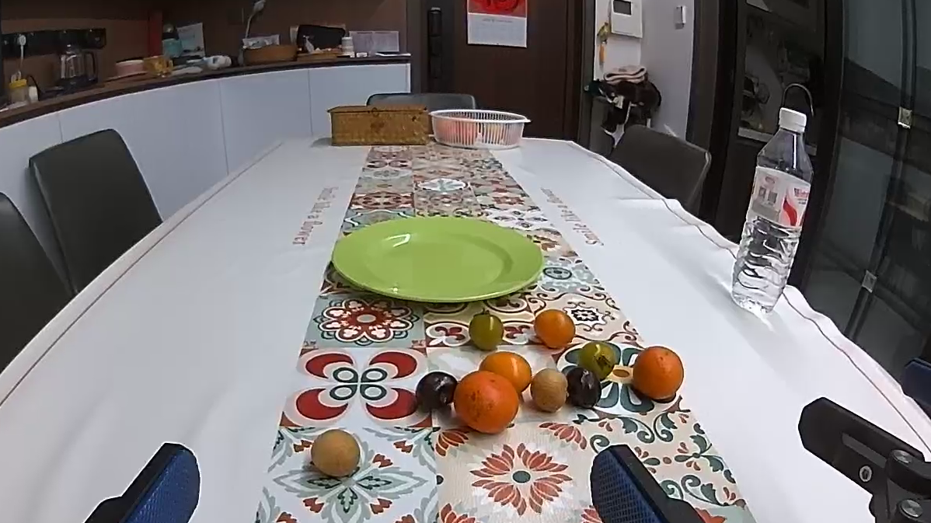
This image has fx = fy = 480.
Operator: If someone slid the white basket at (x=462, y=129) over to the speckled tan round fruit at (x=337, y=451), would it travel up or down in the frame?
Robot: down
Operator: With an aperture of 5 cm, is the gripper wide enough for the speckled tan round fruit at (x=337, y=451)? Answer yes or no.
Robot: yes
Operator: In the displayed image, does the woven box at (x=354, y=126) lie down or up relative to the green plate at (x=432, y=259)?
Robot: up
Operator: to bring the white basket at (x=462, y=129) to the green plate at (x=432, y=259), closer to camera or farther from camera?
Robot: closer
